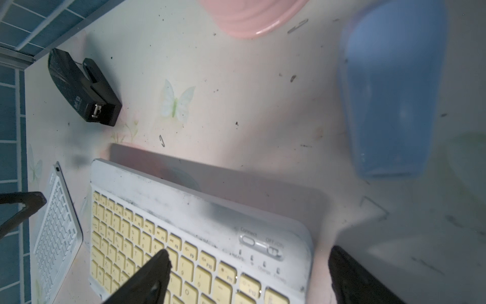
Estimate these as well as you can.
Input: Before grasping, in my camera's picture, do I need to go up or down to point straight at the black stapler at column 88, row 93?
Output: up
Input: Before grasping, in my camera's picture, do I need to go up or down to point straight at the half-hidden yellow keyboard at column 238, row 269?
Output: down
Input: Given the gripper's current pointing direction, how far ahead of the fingertips is the black stapler at column 88, row 93? [centimeters] No need to be exact. Leave out the unit.
Output: 13
